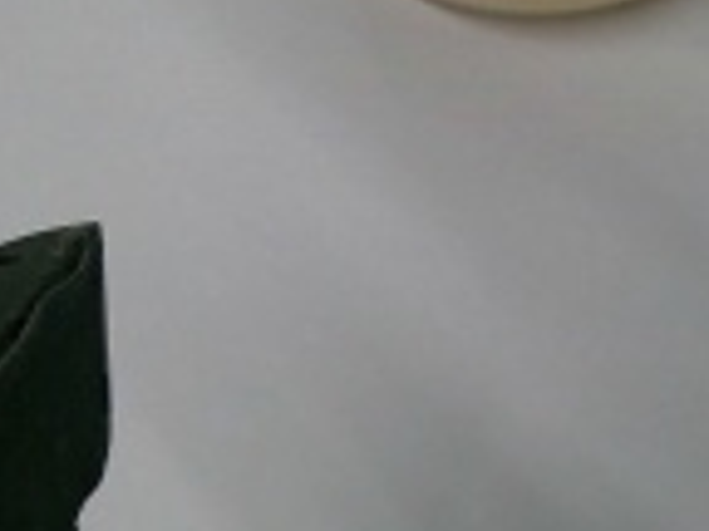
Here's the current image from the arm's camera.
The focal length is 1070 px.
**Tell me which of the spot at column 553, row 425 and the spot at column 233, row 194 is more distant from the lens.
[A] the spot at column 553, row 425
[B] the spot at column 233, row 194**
B

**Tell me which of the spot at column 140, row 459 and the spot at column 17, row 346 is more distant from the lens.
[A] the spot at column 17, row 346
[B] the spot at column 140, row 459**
B

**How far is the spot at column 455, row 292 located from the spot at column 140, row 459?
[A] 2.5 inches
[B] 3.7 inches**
A

